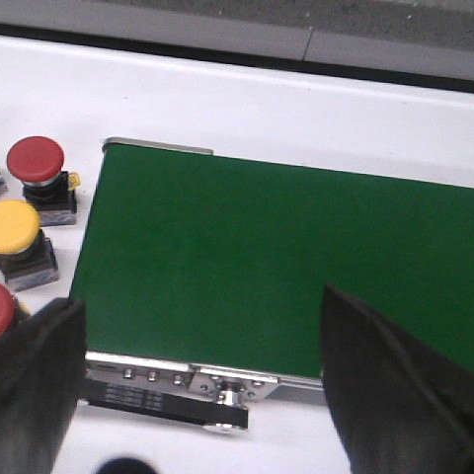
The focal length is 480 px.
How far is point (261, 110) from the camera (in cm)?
46.6
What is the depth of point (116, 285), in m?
0.30
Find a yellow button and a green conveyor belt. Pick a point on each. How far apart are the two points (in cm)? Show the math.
Yellow button: pixel (8, 224), depth: about 30.3 cm
Green conveyor belt: pixel (210, 254), depth: about 31.1 cm
Difference across the image: about 12.8 cm
Depth difference = 31.1 - 30.3 = 0.8 cm
Total distance = sqrt(difference across the image^2 + depth difference^2) = sqrt(12.8^2 + 0.8^2) = 12.8 cm
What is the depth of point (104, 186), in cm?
33.1
